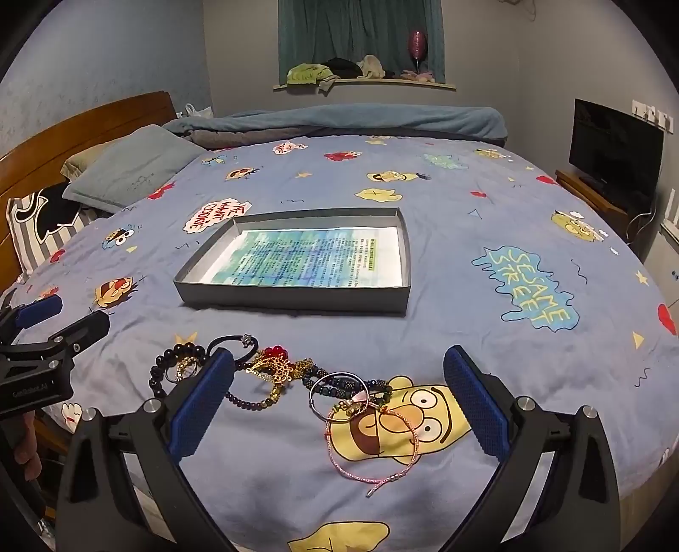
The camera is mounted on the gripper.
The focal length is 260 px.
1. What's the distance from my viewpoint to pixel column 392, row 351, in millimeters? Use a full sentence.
Looking through the camera, pixel column 392, row 351 is about 234 mm away.
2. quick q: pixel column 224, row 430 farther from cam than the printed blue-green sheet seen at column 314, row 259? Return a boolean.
false
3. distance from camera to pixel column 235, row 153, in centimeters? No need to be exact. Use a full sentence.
The depth of pixel column 235, row 153 is 99 cm.
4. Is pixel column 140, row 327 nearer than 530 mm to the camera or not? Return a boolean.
true
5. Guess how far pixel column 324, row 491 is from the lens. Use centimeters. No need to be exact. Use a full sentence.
The estimated depth of pixel column 324, row 491 from the camera is 15 cm.
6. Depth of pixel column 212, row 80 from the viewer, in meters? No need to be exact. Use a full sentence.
Pixel column 212, row 80 sits 1.79 m from the camera.
